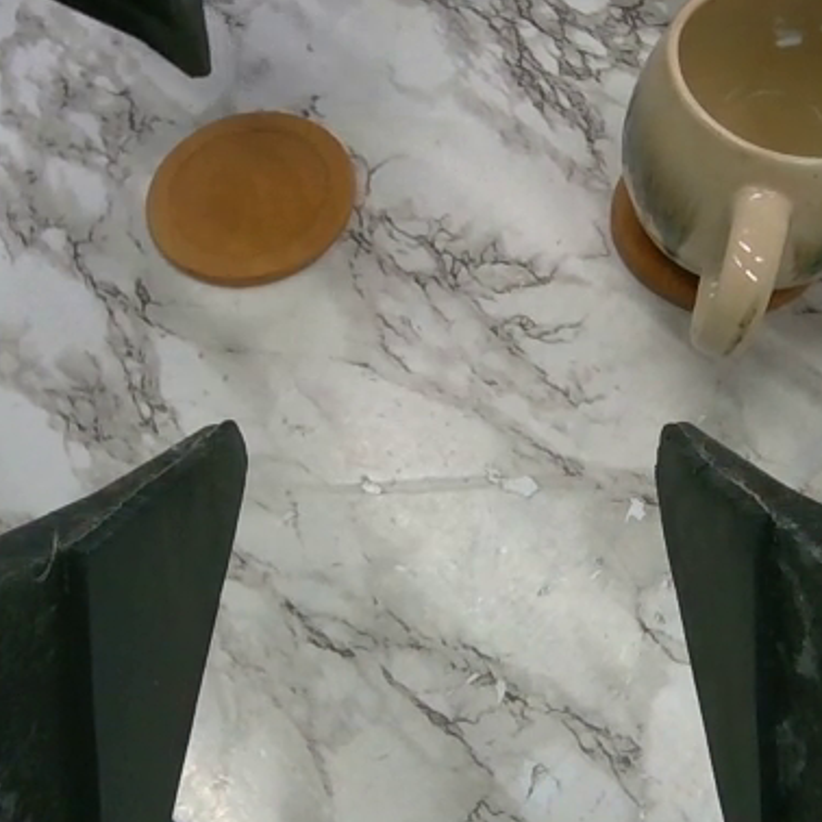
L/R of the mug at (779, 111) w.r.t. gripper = right
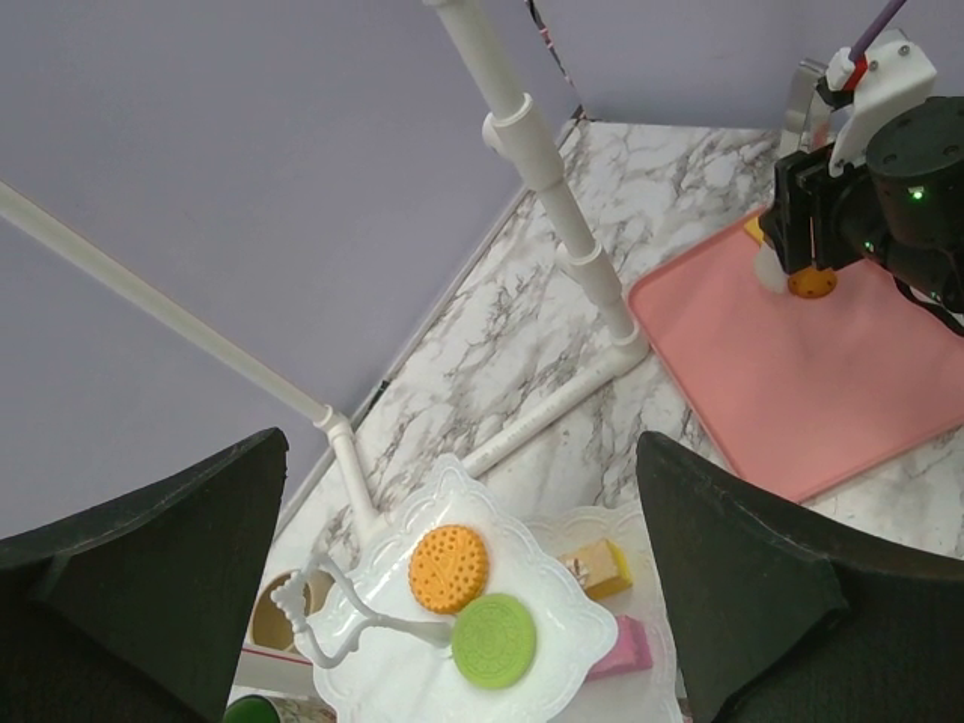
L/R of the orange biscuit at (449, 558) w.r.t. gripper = left
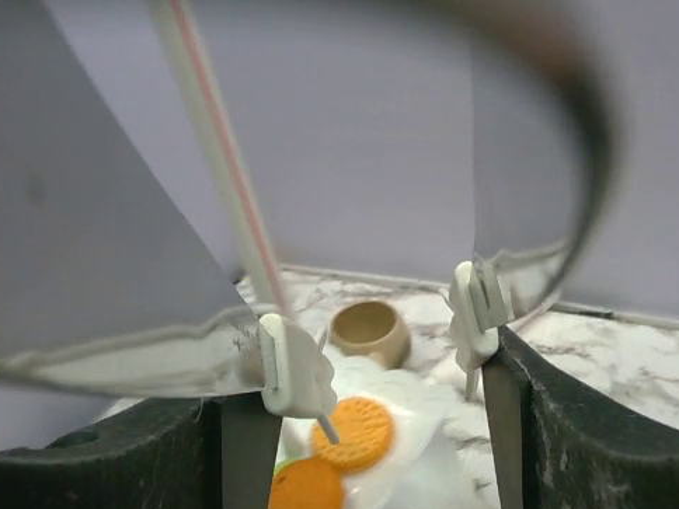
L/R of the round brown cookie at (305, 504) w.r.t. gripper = left
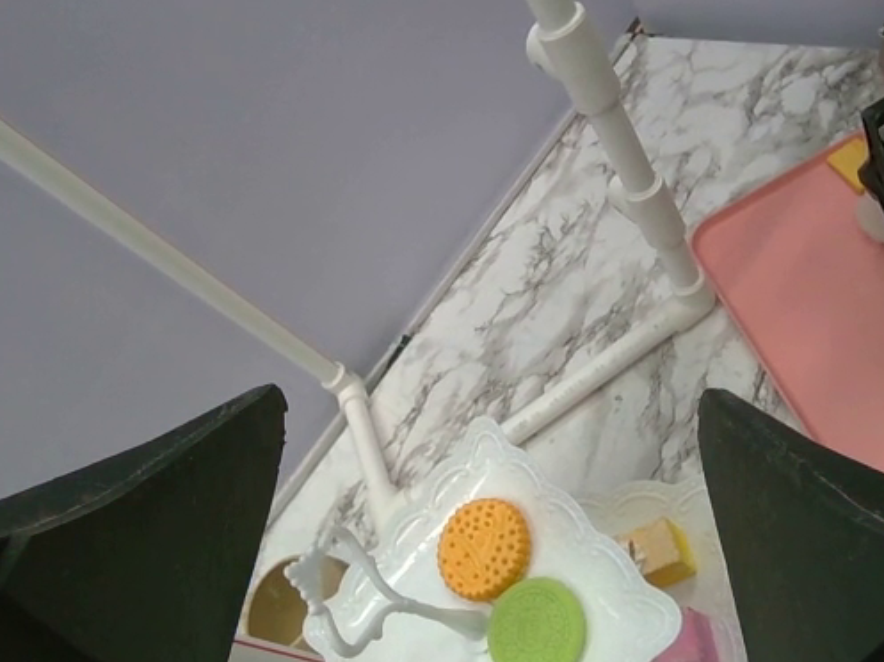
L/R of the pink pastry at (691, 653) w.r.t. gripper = right
